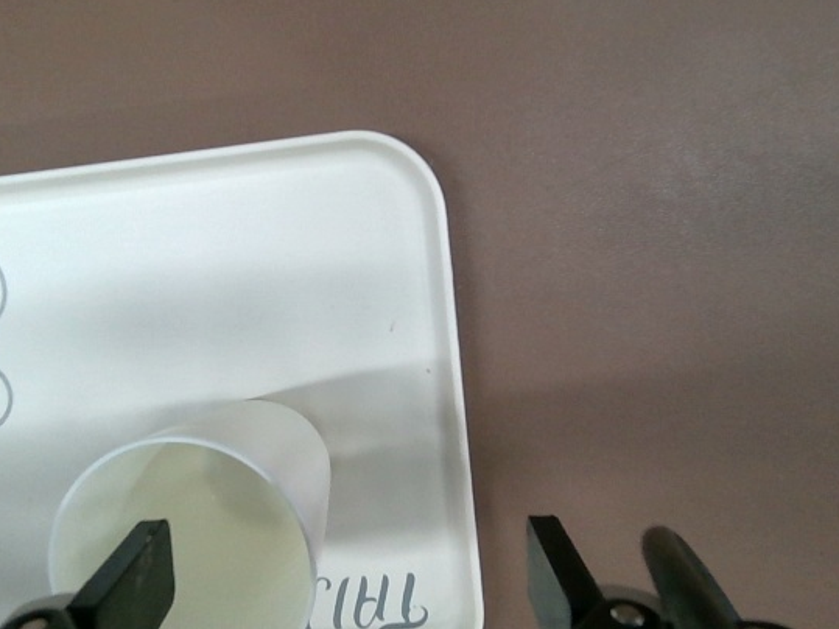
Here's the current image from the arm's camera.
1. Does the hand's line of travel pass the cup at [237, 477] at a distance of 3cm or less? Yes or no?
no
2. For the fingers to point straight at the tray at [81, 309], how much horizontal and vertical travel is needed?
left 11.5cm / up 4.9cm
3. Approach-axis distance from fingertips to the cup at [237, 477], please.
8.3cm
